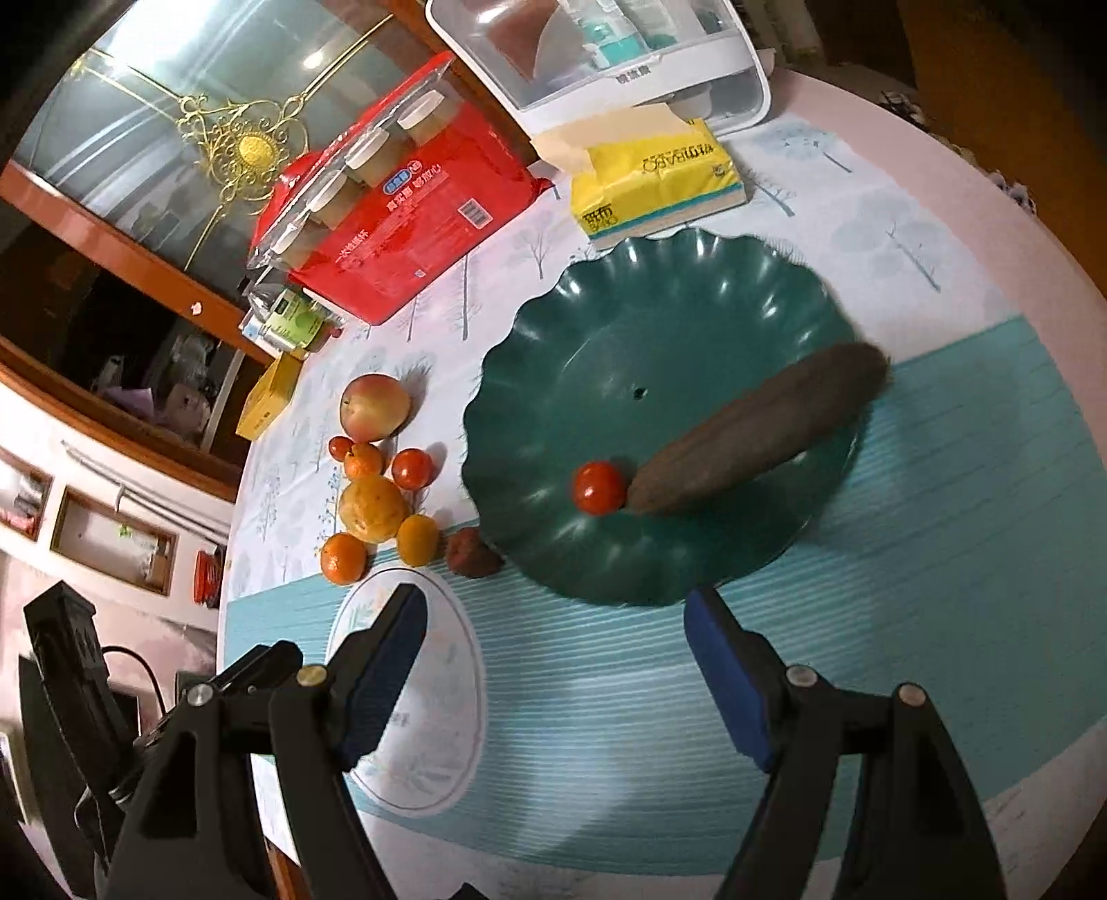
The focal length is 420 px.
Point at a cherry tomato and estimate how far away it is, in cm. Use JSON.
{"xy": [597, 482], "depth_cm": 21.1}
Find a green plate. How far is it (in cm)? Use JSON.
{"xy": [647, 336], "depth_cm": 25.3}
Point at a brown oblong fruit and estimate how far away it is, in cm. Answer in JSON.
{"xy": [828, 388], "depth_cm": 13.7}
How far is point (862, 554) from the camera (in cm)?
15.2
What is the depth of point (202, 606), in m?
1.216
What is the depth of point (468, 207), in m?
0.396
